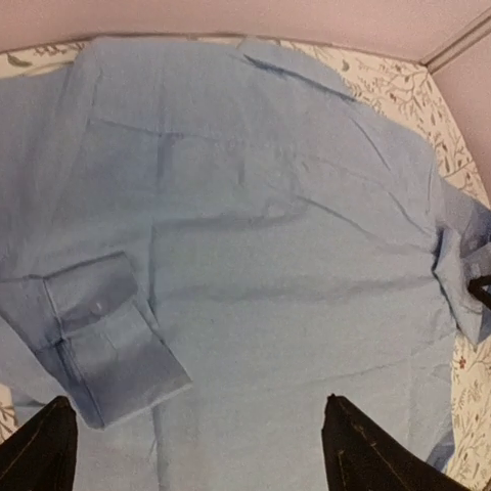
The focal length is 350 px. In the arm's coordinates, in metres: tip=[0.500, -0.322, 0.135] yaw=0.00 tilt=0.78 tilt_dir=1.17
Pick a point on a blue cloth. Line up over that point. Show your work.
Blue cloth: pixel (119, 225)
Spot straight below the gripper: (126, 369)
Gap right in the picture ≈ -0.009 m
Gap up in the picture ≈ 0.097 m
Picture right, in the arm's axes = (cos(yaw), sin(yaw)) = (cos(0.00), sin(0.00)) = (1.000, 0.000)
Picture up, in the arm's axes = (-sin(yaw), cos(yaw)) = (0.000, 1.000)
Move = gap right × picture right + gap up × picture up = -0.009 × (1.000, 0.000) + 0.097 × (0.000, 1.000) = (-0.009, 0.097) m
Goal = tip + move = (0.500, -0.322) + (-0.009, 0.097) = (0.491, -0.225) m
Distance to move = √((-0.009)² + 0.097²) = 0.097 m
Lined up to begin with (within 0.02 m)? 0.097 ≥ 0.02, so no
